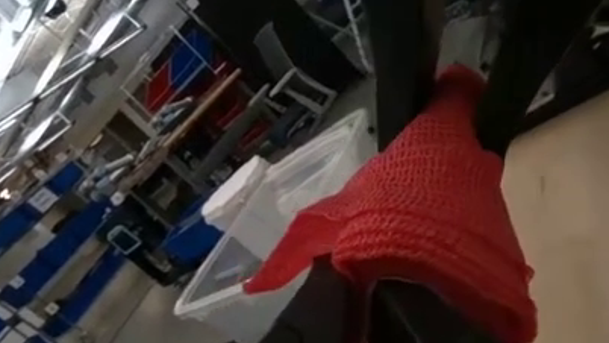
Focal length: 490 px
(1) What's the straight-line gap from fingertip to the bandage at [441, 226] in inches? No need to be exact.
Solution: 1in
